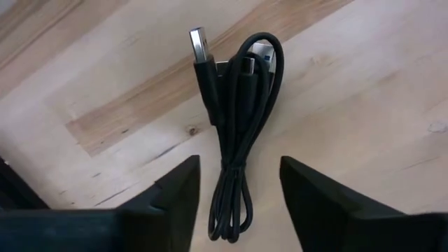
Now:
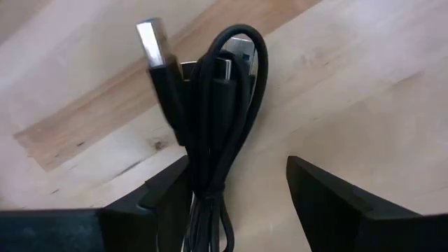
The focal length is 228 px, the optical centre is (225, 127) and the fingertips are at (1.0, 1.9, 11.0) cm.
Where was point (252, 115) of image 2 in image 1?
[270, 104]
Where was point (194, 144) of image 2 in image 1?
[224, 122]
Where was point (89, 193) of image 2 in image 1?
[128, 176]
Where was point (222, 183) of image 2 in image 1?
[244, 159]
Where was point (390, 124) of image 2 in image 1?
[377, 114]
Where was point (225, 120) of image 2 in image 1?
[249, 105]
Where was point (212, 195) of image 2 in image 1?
[236, 167]
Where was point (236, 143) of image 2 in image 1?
[257, 126]
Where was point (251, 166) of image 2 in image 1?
[268, 148]
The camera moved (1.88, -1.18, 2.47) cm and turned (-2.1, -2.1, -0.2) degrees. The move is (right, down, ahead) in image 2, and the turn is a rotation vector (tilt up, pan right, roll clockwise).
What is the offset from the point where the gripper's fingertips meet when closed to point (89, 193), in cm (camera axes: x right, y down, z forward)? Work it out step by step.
In image 1: (128, 176)
Lens distortion: small
Corrected for the turn = (128, 176) rotated by (2.1, 2.1, 0.2) degrees = (138, 166)
Disparity in x = 138 - 89 = 49 px
Pixels from centre = 138 - 225 = -87 px
Depth = (focal length × move right - pixels from centre × move ahead) / disparity = (228 × 1.88 - (-87) × 2.47) / 49 = (428.64 - (-214.89)) / 49 = 643.53 / 49 = 13.1 cm
Right of the camera = (x - centre x) × depth / focal length = (89 - 225) × 13.1 / 228 = -7.8 cm
Down from the camera = (y - centre y) × depth / focal length = (193 - 127) × 13.1 / 228 = 3.8 cm
From the fingertips = (right, down, depth) - fingertips = (-7.8, 3.8, 13.1) - (1.0, 1.9, 11.0) = (-8.8, 1.9, 2.1) cm
Would closing now pinch that exact spot? no
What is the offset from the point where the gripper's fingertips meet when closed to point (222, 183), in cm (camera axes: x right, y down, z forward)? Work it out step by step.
In image 1: (244, 159)
Lens distortion: small
Corrected for the turn = (244, 159) rotated by (2.1, 2.1, 0.2) degrees = (252, 151)
Disparity in y = 151 - 183 = -32 px
Pixels from centre = 151 - 127 = 24 px
Depth = (focal length × move down - pixels from centre × move ahead) / disparity = (228 × (-1.18) - 24 × 2.47) / (-32) = (-269.04 - 59.28) / (-32) = -328.32 / (-32) = 10.3 cm
Right of the camera = (x - centre x) × depth / focal length = (222 - 225) × 10.3 / 228 = -0.1 cm
Down from the camera = (y - centre y) × depth / focal length = (183 - 127) × 10.3 / 228 = 2.5 cm
From the fingertips = (right, down, depth) - fingertips = (-0.1, 2.5, 10.3) - (1.0, 1.9, 11.0) = (-1.1, 0.6, -0.7) cm
Would closing now pinch that exact spot? yes
